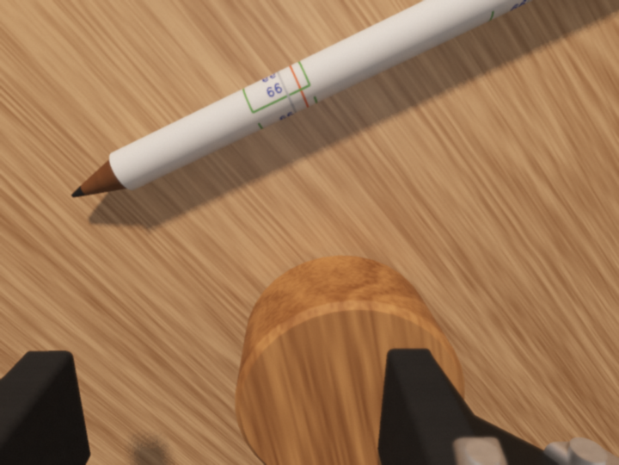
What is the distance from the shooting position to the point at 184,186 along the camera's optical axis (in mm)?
104

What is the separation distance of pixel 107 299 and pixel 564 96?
12.1 centimetres

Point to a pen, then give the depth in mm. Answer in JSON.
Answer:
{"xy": [291, 90], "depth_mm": 90}

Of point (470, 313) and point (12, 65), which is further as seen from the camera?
point (470, 313)

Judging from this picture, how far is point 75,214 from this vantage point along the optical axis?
10.5cm

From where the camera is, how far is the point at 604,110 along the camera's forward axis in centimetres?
10.3

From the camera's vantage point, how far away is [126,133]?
0.100 meters

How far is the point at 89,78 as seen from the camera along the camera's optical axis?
0.096 metres

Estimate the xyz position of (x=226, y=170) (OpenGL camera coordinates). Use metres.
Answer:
(-0.020, 0.014, -0.103)

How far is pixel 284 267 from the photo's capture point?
112 mm

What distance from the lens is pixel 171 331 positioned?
4.57 inches

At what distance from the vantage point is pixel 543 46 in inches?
3.85

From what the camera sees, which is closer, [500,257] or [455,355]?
[455,355]

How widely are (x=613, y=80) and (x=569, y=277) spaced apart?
0.162ft

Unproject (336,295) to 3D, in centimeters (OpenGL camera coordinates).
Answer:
(0.6, -1.3, -9.0)

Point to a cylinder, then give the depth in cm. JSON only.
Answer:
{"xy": [329, 360], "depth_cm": 9.0}

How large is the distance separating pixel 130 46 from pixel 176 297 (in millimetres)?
60

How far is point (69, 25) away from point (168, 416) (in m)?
0.101
